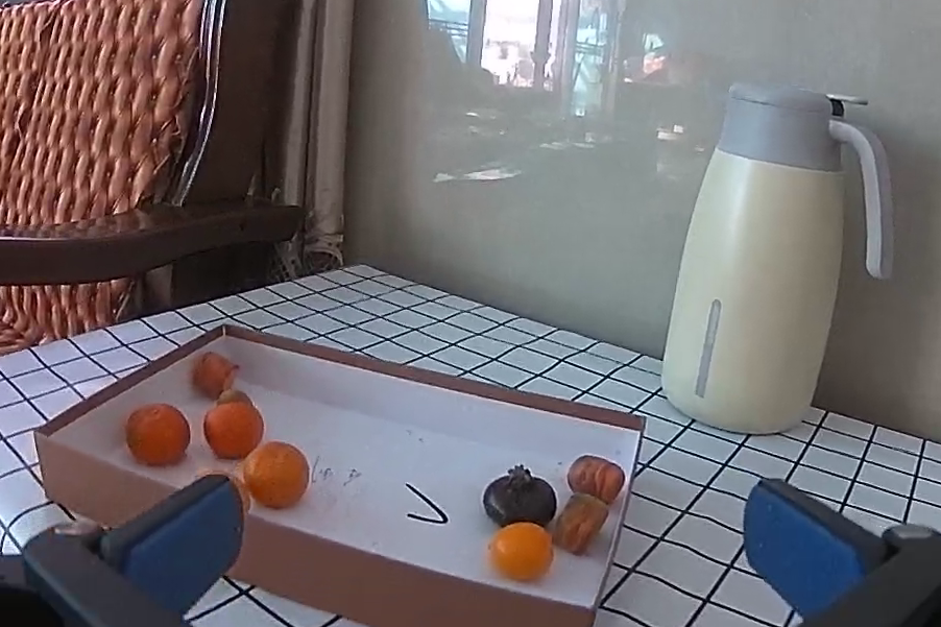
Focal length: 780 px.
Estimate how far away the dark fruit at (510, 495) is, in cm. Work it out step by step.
Physical size ≈ 4.3 cm
Endpoints: (483, 496), (555, 494)
Apparent size = √((555 - 483)² + (496 - 494)²) = 72 px
Distance from the camera = focal length · physical size / apparent size = 780 · 4.3 / 72 = 46.6 cm
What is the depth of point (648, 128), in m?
0.748
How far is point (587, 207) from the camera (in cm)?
80.2
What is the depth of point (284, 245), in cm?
97.7
